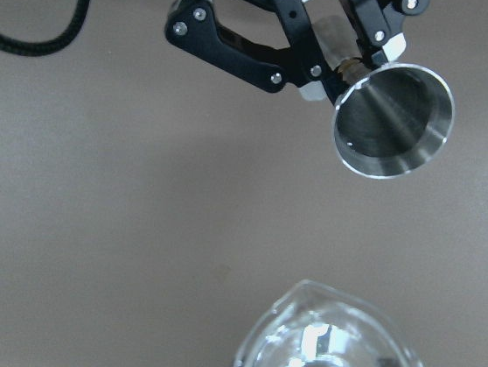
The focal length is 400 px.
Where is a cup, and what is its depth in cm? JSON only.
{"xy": [393, 122], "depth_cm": 17.9}
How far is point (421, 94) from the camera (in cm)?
16.7
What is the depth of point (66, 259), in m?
0.40
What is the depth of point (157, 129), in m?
0.36
